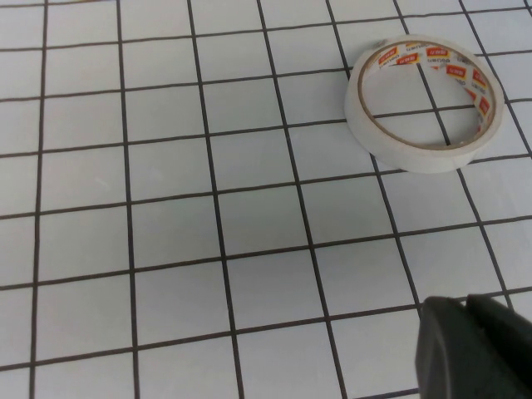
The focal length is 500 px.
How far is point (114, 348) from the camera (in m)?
0.26
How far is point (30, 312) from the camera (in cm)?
26.8
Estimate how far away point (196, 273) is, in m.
0.28
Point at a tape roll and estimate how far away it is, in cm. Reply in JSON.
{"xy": [440, 54], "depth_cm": 35.7}
